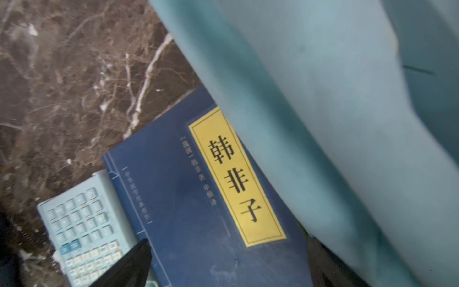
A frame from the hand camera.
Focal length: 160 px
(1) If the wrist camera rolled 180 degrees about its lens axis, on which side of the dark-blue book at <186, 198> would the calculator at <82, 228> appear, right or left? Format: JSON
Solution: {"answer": "right"}
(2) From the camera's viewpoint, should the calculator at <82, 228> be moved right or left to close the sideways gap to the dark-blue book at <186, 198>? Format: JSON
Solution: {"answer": "right"}
